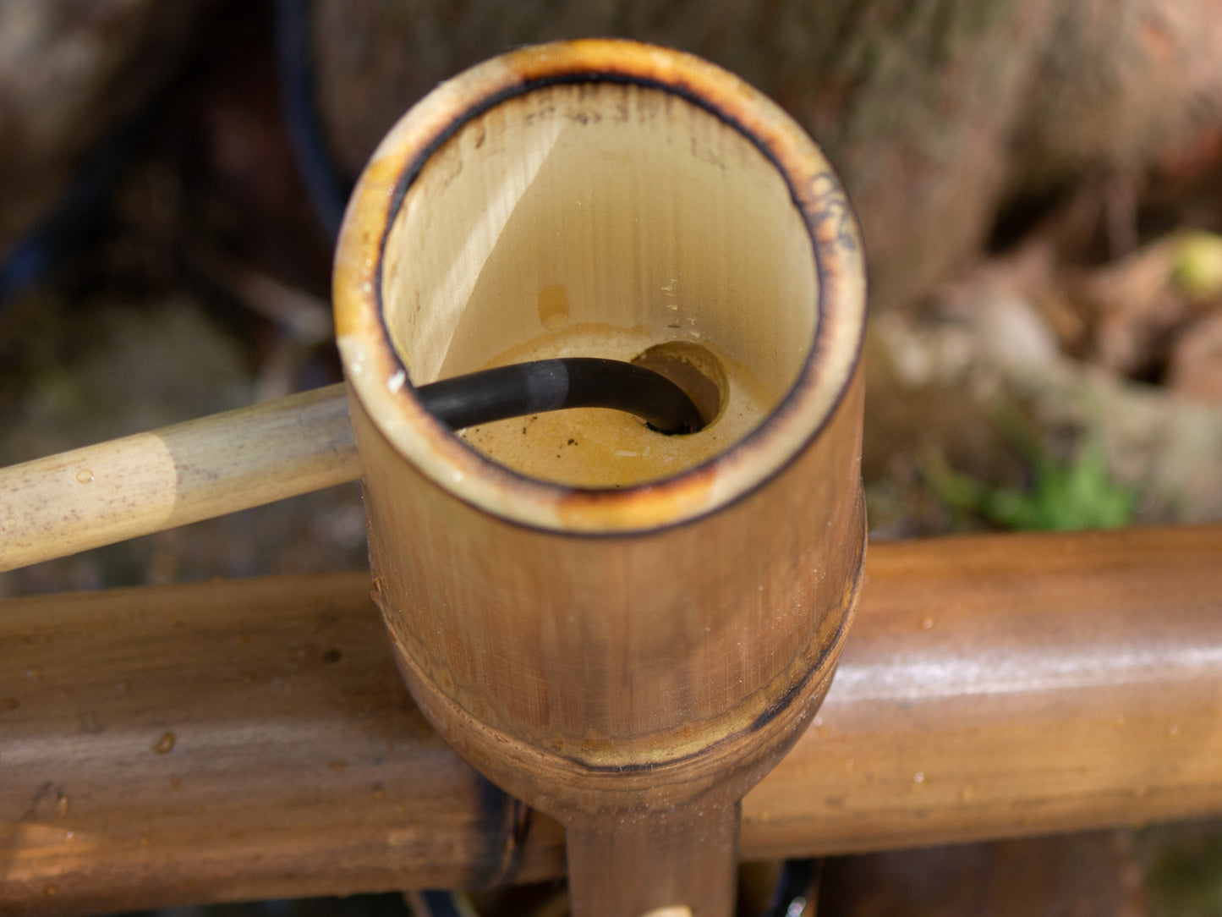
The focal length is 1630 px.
Along the viewing direction, how far away is the charred bamboo rim (m)? Answer in a sentence.
Answer: Relative to the camera, the charred bamboo rim sits at a depth of 0.191 m.
Under 0.5 m from the camera, the spot at pixel [754, 729]?
Answer: yes
How far from the camera would you say the black rubber hose at [561, 394] is (m)? Answer in a sentence.
Answer: The camera is separated from the black rubber hose at [561, 394] by 0.230 m.
If I'm looking through this camera, how far away is the spot at pixel [757, 491] (m)? Answer in a sentence.
Answer: Looking through the camera, the spot at pixel [757, 491] is about 0.193 m away.
What's the camera depth reading for the spot at pixel [632, 328] (m)? Answer in a sentence.
Answer: The spot at pixel [632, 328] lies at roughly 0.262 m from the camera.
what depth is the spot at pixel [685, 492] at
In m, please. Answer in a sentence.
Answer: The spot at pixel [685, 492] appears at a camera distance of 0.192 m.
